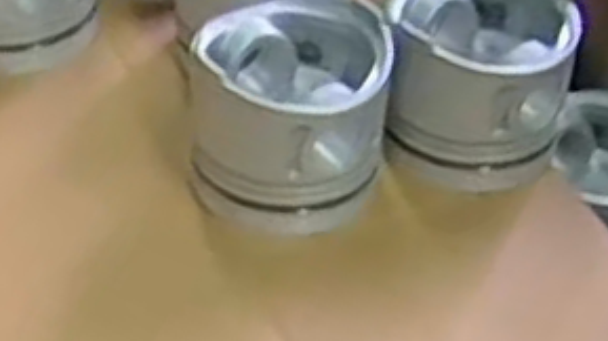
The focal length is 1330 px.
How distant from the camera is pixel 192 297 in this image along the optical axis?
672mm

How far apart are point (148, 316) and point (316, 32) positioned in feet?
0.61

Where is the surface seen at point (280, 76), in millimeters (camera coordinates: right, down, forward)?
(-13, -52, 742)

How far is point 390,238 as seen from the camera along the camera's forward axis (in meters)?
0.72

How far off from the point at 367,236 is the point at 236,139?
9.6 centimetres

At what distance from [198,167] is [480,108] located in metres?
0.15

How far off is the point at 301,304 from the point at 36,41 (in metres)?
0.25

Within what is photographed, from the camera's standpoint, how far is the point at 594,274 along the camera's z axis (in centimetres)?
70.4

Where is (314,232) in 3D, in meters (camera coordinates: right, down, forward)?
(0.006, 0.033, 0.706)

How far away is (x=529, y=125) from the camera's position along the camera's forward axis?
2.366 ft

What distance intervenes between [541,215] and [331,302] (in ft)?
0.44

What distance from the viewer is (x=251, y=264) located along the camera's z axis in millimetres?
693

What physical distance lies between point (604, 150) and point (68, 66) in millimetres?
337

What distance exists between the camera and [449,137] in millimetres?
722

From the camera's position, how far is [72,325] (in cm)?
65.3

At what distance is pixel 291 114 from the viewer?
661 millimetres

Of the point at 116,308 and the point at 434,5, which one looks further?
the point at 434,5

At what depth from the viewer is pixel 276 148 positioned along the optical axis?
0.67m

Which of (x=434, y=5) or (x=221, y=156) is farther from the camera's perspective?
(x=434, y=5)

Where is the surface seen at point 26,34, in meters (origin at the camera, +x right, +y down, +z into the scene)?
(-0.167, -0.081, 0.796)
